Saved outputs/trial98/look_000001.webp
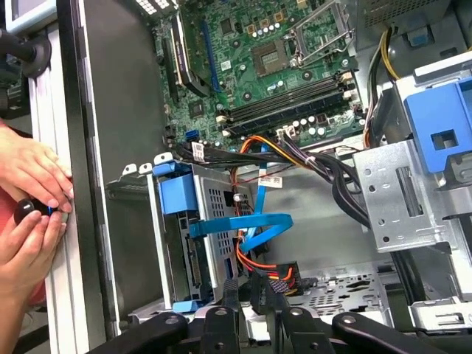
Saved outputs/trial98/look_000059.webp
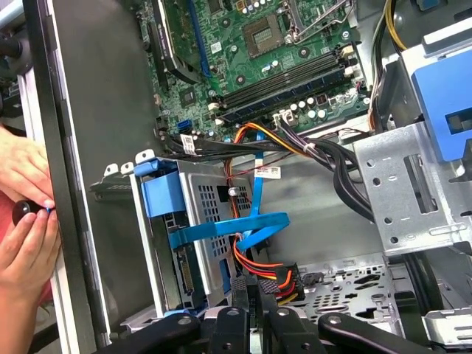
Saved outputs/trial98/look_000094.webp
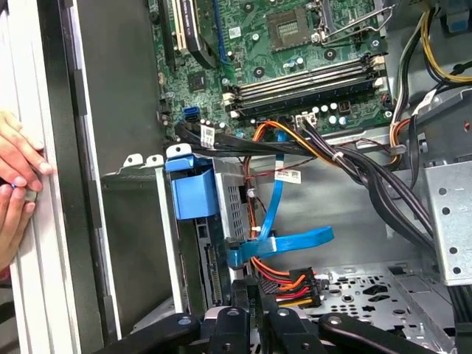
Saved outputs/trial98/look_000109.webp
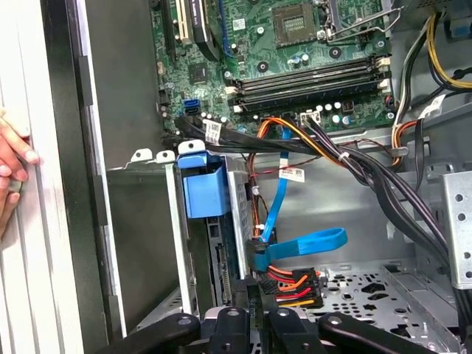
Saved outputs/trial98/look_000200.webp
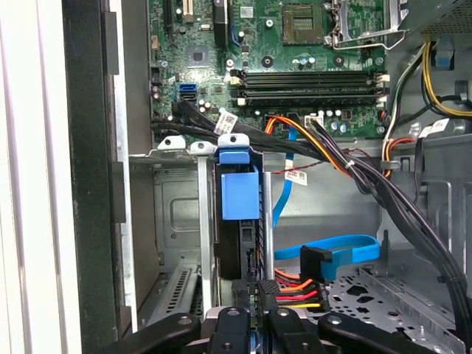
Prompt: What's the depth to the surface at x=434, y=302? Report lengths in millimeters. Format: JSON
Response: {"answer_mm": 246}

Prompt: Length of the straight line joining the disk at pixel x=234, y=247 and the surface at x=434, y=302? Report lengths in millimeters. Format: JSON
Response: {"answer_mm": 197}

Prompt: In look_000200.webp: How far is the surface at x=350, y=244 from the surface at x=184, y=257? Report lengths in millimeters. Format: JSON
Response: {"answer_mm": 182}

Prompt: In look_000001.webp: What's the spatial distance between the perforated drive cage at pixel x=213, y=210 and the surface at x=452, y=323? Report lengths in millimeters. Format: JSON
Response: {"answer_mm": 172}

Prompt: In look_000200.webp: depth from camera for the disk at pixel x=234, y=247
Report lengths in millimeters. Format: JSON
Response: {"answer_mm": 170}

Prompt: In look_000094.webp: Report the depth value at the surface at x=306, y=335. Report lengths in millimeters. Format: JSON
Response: {"answer_mm": 94}

